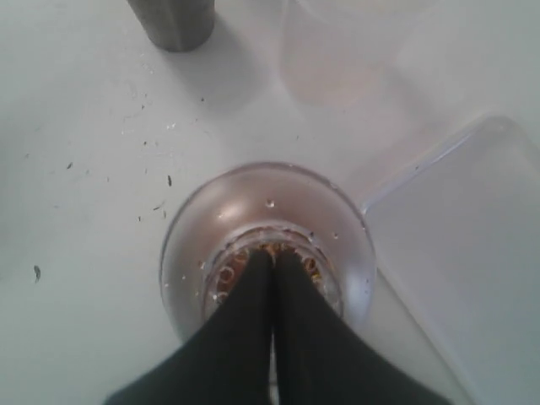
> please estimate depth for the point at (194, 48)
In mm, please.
The range from the camera to the point at (194, 48) is 358 mm.
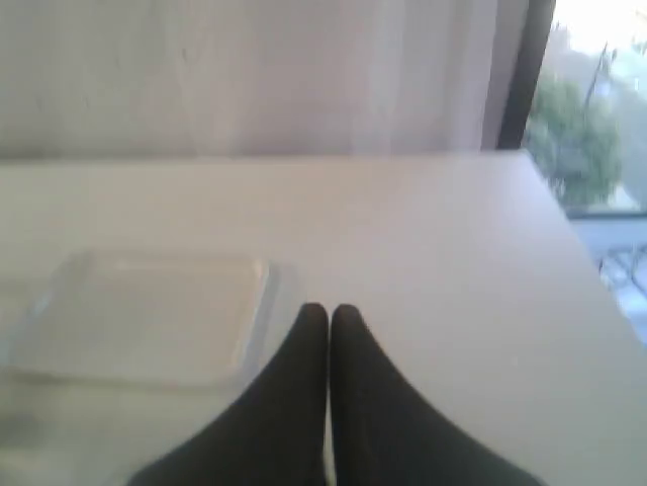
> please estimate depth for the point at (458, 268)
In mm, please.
The range from the camera to the point at (458, 268) is 557 mm.
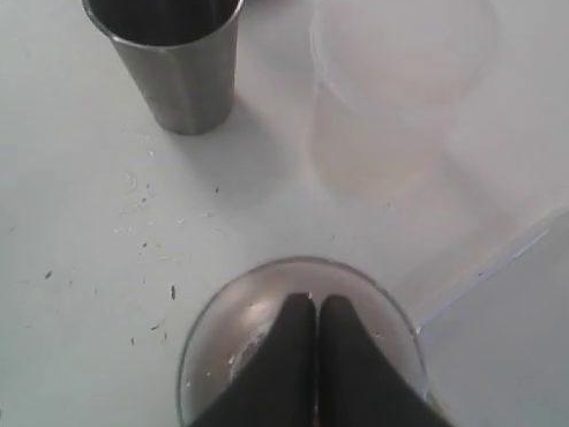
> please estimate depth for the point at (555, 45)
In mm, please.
The range from the camera to the point at (555, 45) is 453 mm.
